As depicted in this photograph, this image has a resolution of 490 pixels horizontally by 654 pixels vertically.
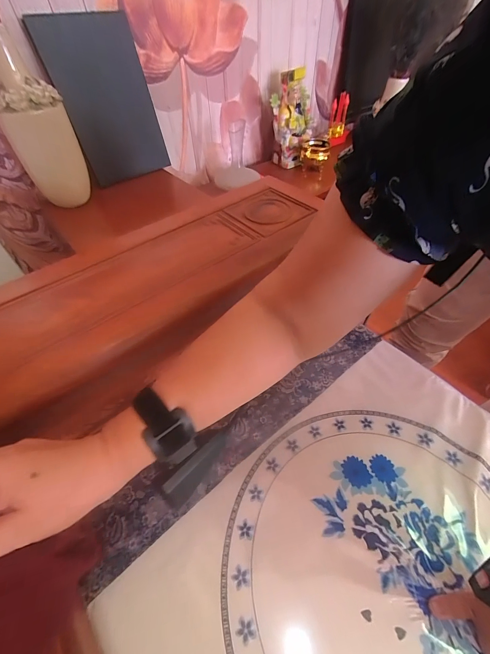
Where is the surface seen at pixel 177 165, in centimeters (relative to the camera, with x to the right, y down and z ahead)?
(-31.6, -76.2, 133.0)

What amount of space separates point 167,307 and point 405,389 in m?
0.45

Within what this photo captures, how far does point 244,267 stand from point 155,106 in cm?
116.4

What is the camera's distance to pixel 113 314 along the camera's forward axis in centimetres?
32.0

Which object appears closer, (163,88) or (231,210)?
(231,210)

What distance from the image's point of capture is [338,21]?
153.2 centimetres

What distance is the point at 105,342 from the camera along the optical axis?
0.30 meters

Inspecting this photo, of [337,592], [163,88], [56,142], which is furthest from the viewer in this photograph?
[163,88]

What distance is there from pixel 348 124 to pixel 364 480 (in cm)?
210.4

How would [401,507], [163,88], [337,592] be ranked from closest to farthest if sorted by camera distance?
[337,592] < [401,507] < [163,88]

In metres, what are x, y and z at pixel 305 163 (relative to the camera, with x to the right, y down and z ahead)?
(0.308, -0.837, 1.444)

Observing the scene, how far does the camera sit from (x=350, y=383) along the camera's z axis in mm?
521

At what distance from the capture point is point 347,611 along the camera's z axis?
336mm

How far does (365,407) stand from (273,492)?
212mm

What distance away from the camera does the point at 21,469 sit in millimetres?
179

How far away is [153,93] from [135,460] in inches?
54.27

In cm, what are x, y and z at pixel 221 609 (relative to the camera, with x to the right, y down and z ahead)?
(-2.8, 34.0, 34.0)

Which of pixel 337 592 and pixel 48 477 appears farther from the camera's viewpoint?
pixel 337 592

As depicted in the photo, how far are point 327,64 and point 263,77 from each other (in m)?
0.52

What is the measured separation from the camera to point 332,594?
0.34m

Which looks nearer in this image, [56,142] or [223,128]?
[56,142]

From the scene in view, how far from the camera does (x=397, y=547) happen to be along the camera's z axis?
37.2 cm

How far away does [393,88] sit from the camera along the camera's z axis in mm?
1594
